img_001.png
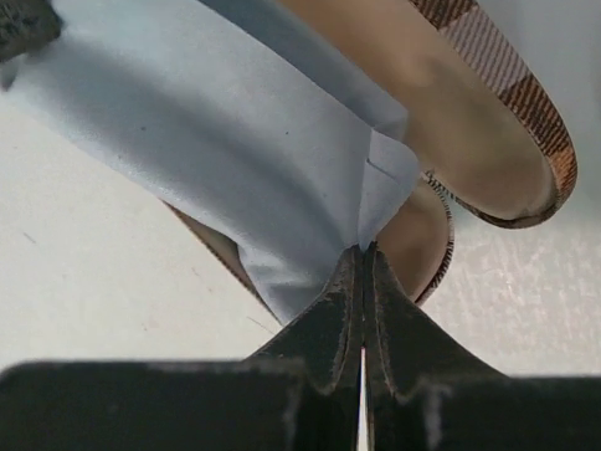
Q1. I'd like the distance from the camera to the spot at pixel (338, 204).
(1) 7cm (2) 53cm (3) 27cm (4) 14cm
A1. (4)

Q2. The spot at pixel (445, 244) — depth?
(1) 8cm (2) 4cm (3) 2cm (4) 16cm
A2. (4)

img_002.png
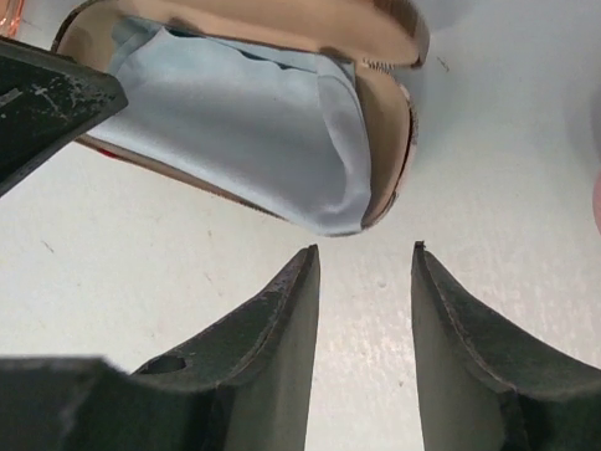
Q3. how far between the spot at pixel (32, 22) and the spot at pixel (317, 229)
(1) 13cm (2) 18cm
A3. (2)

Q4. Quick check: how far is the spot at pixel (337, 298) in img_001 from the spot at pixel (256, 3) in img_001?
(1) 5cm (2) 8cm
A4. (2)

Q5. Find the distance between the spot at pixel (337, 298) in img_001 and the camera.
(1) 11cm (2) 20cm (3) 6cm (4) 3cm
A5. (1)

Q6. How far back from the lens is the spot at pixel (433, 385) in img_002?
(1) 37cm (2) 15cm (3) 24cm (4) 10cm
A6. (4)

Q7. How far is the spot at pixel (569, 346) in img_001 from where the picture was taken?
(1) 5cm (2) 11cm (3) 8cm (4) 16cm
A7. (4)

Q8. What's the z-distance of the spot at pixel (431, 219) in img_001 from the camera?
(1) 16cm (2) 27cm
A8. (1)

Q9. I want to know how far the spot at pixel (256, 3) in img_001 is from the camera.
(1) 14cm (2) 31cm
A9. (1)

